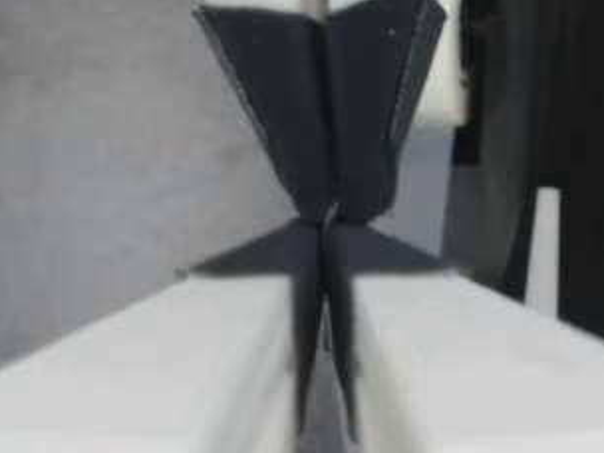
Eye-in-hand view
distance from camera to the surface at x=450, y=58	32.9 centimetres.
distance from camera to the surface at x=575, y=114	37.2 centimetres.
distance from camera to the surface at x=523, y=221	33.9 centimetres.
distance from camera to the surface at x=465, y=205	33.9 centimetres.
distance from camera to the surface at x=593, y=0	37.4 centimetres.
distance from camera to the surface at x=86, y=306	41.3 centimetres.
